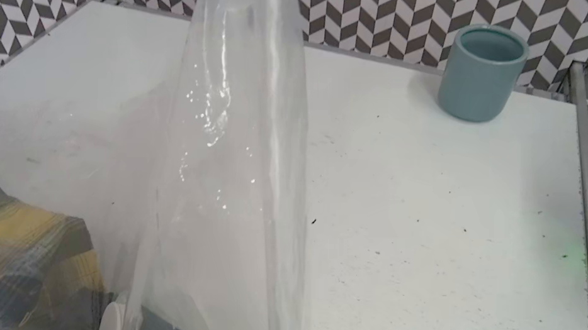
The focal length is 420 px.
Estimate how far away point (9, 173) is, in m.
0.430
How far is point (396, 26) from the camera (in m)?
0.591
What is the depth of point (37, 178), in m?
0.424
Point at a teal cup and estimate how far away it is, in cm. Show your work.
Pixel: (484, 73)
Edges: (465, 120), (499, 27)
Apparent size = √((499 − 465)² + (120 − 27)²) = 99 px
Physical size ≈ 10.1 cm
Distance = focal length × physical size ÷ apparent size = 420 × 10.1 ÷ 99 = 42.8 cm
